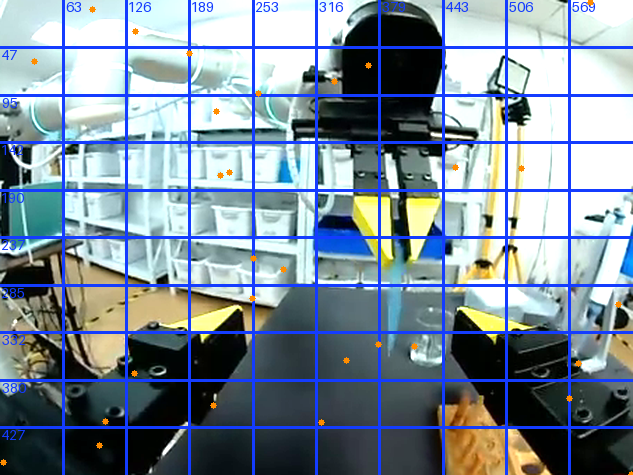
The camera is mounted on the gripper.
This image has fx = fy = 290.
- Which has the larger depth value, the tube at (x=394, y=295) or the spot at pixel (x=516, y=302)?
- the spot at pixel (x=516, y=302)
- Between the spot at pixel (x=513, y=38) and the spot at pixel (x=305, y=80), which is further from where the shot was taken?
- the spot at pixel (x=513, y=38)
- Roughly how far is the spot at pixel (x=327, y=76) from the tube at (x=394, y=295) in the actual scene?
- 18.7 centimeters
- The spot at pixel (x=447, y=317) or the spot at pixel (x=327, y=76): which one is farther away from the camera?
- the spot at pixel (x=447, y=317)
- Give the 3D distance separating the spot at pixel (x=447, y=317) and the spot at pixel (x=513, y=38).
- 277.6 centimeters
